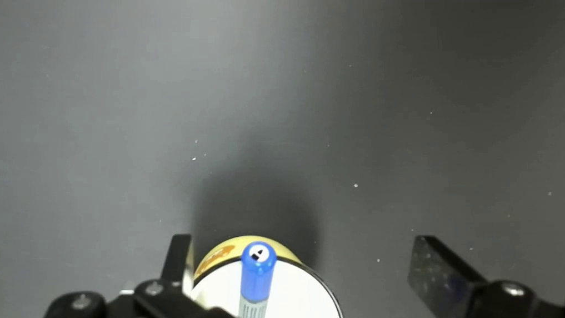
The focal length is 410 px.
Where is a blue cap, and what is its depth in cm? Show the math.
Location: (259, 257)
Endpoints: (242, 271), (273, 272)
Apparent size = sqrt((273 - 242)^2 + (272 - 271)^2) = 31 px
Actual size ≈ 1.6 cm
Distance = focal length * actual size / apparent size = 410 * 1.6 / 31 = 21.2 cm
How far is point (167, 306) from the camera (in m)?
0.107
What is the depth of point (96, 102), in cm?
30.0
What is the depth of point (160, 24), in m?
0.295
